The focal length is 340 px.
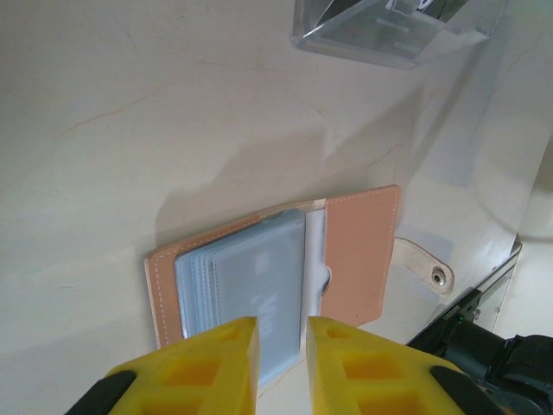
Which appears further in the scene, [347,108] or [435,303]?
[435,303]

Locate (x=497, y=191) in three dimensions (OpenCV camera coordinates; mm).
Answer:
(279, -20, 426)

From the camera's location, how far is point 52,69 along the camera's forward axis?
3.91 inches

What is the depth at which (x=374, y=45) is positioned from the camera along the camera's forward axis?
186 millimetres

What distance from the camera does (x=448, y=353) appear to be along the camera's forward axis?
42.2cm

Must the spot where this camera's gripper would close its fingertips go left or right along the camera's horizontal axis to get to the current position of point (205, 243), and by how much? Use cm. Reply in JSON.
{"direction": "left", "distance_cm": 3.4}

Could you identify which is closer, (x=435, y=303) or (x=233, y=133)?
(x=233, y=133)

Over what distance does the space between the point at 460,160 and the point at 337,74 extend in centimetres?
20.3

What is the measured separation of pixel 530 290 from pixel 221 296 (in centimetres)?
72.2

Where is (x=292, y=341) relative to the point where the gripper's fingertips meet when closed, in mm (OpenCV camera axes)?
(8, 45, 107)

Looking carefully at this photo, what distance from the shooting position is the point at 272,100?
15.5 centimetres

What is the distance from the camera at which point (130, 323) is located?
14.3 cm

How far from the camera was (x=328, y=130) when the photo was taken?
0.186 meters

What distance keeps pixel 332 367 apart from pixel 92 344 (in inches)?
4.42

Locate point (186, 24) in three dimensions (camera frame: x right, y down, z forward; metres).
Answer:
(-0.032, -0.065, 0.120)

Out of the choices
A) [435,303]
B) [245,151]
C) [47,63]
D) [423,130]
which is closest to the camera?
[47,63]

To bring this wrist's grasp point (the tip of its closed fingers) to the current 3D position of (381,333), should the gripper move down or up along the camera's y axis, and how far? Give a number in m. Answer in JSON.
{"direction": "down", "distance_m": 0.086}

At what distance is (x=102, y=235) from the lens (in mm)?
124

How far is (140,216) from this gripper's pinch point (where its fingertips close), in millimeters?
73

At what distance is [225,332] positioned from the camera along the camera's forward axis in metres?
0.081

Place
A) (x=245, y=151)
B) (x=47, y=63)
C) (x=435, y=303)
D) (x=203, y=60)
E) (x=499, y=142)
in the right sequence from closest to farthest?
(x=47, y=63), (x=203, y=60), (x=245, y=151), (x=499, y=142), (x=435, y=303)

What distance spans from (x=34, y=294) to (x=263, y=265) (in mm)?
91

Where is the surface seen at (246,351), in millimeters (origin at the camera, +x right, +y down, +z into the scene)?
(-6, 30, 72)

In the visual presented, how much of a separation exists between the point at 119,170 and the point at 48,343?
0.225ft

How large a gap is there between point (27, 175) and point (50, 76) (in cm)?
3.1

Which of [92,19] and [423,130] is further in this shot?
[423,130]

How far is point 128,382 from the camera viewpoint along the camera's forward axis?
2.37 inches
